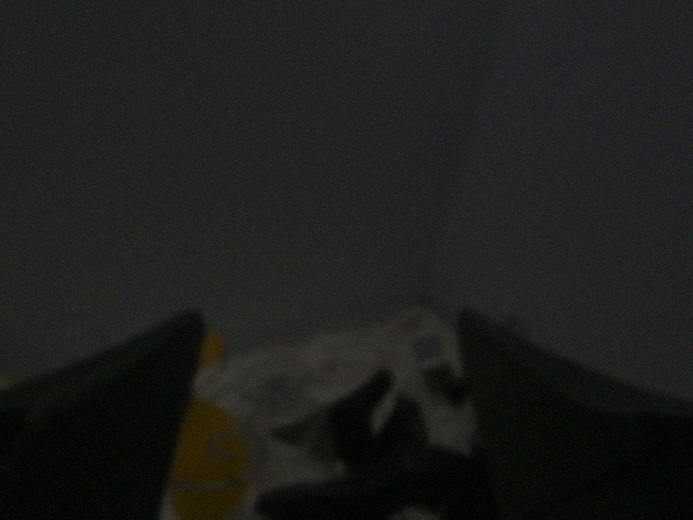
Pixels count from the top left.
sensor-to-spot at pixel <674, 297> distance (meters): 0.665
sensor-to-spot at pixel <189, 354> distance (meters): 0.136
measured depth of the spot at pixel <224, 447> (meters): 0.389
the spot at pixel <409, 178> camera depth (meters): 0.895
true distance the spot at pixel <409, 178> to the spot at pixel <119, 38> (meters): 0.570
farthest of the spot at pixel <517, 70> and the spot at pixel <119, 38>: spot at pixel <517, 70>
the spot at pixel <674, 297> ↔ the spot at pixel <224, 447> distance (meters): 0.698
